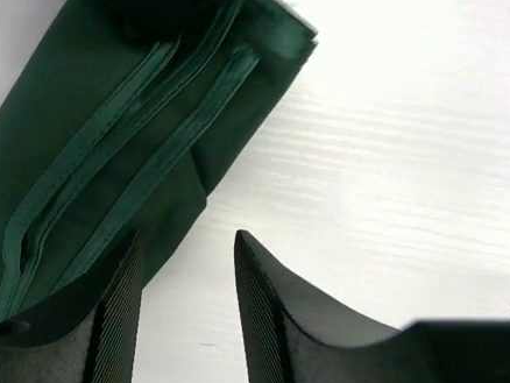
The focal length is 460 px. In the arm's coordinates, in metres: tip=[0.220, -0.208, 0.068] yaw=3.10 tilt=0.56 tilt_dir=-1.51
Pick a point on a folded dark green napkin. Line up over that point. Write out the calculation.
Folded dark green napkin: at (129, 144)
Spot straight below the gripper: (194, 196)
Offset right in the image: about -0.025 m
Offset up in the image: about 0.023 m
Image right, in the arm's axes = (cos(yaw), sin(yaw)) = (cos(3.10), sin(3.10)) = (-0.999, 0.042)
Image up, in the arm's axes = (-sin(yaw), cos(yaw)) = (-0.042, -0.999)
Move = offset right * image right + offset up * image up = -0.025 * (-0.999, 0.042) + 0.023 * (-0.042, -0.999) = (0.024, -0.024) m
Goal = tip + move = (0.220, -0.208) + (0.024, -0.024) = (0.244, -0.232) m
Distance to move = sqrt(0.024^2 + (-0.024)^2) = 0.034 m
Lined up before moving (within 0.02 m)? 0.034 >= 0.02, so no
